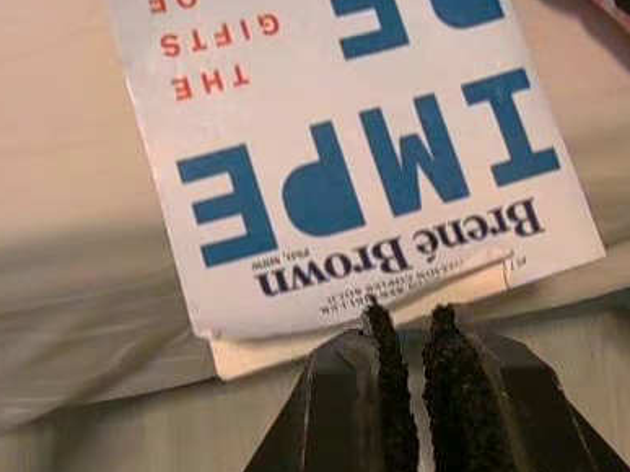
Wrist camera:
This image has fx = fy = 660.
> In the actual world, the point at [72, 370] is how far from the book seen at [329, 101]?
24.9 centimetres
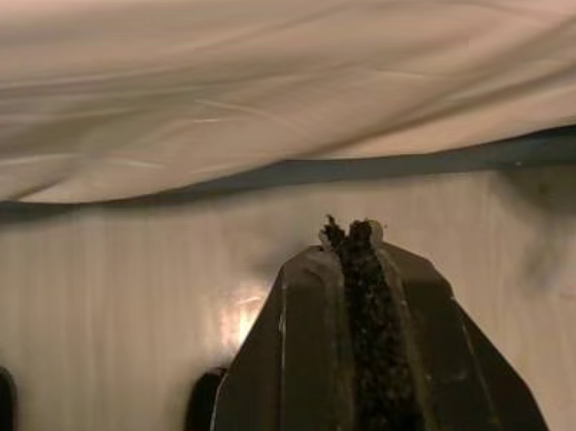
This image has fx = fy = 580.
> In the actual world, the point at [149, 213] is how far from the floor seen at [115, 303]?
10.8 centimetres
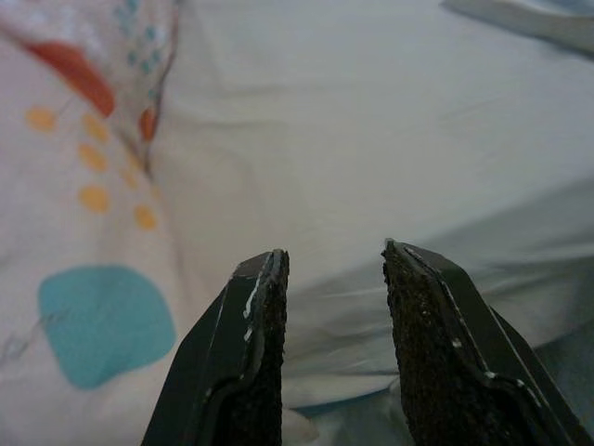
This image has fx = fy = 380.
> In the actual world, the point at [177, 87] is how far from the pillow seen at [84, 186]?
25.1 centimetres
